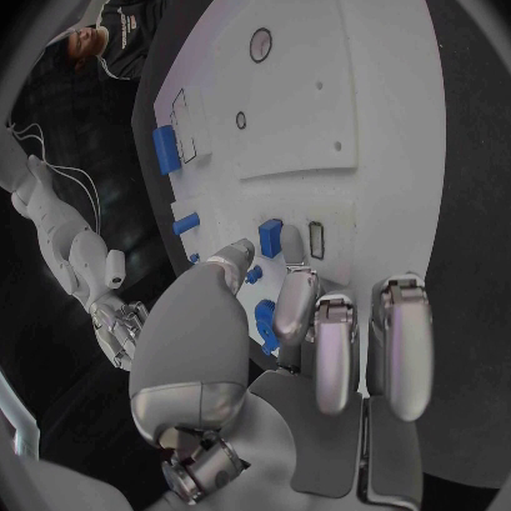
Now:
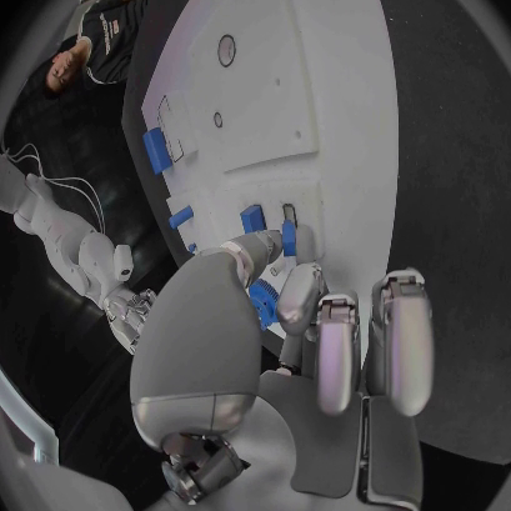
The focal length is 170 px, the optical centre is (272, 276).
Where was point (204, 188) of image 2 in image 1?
[214, 195]
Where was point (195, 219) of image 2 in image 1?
[201, 228]
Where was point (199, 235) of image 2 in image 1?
[203, 246]
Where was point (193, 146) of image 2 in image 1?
[207, 148]
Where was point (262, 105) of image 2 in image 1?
[298, 108]
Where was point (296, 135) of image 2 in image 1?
[336, 147]
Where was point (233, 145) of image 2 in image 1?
[256, 150]
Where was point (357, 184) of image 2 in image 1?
[396, 209]
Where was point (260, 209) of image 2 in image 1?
[281, 224]
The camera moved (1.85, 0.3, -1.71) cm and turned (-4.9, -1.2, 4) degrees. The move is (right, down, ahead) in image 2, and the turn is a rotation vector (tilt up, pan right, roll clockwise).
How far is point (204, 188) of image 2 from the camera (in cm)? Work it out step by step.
Match in image 1: (214, 195)
Lens distortion: too large to triangulate
Depth by eye ≈ 20.9 cm
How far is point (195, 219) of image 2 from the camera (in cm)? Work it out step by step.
Match in image 1: (201, 228)
Lens distortion: too large to triangulate
Depth by eye ≈ 25.9 cm
